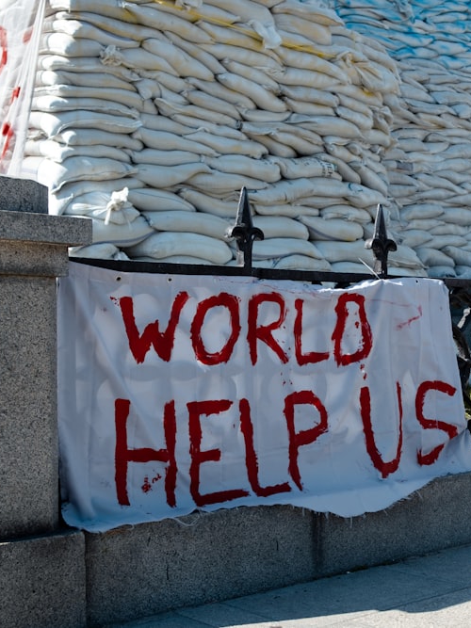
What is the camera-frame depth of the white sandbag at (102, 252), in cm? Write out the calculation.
Opposite edges: (68, 253), (128, 256)
True size across the view ≈ 39.1 cm
Apparent size = √((128 − 68)² + (256 − 253)²) = 60 px
Focal length ≈ 960 px
Depth = focal length × true size ÷ apparent size = 960 × 39.1 ÷ 60 = 625.6 cm
